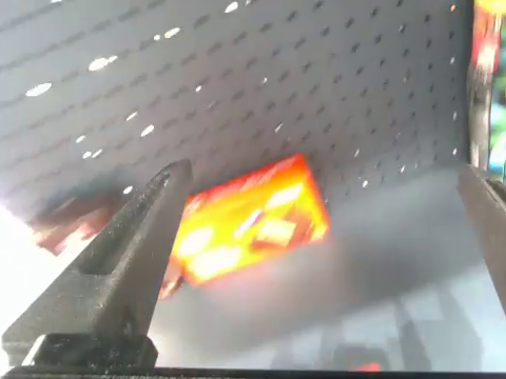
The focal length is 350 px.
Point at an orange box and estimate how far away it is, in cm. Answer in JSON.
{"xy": [258, 215], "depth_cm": 33.4}
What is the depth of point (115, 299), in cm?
7.2
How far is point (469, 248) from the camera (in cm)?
34.5
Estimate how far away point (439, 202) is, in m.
0.399
